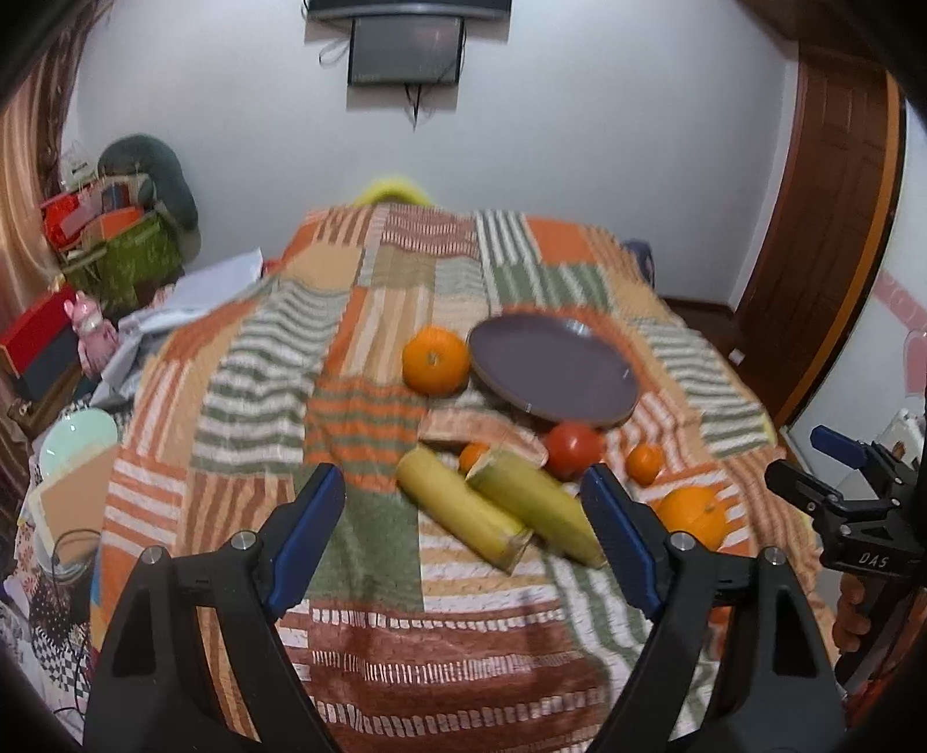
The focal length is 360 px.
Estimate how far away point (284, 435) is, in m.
0.262
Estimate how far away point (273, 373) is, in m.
0.312
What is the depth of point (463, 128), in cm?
111.5
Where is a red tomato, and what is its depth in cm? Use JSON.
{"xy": [574, 445], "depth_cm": 26.0}
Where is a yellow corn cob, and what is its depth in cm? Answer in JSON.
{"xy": [487, 529], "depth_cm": 20.7}
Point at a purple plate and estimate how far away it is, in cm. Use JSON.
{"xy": [551, 367], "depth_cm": 37.8}
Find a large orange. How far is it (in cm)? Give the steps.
Location: (435, 357)
Edges: (436, 326), (436, 395)
Size in pixels = 395 - 326 = 69 px
True size ≈ 6.4 cm
Depth = focal length · true size / size in pixels = 360 · 6.4 / 69 = 33.4 cm
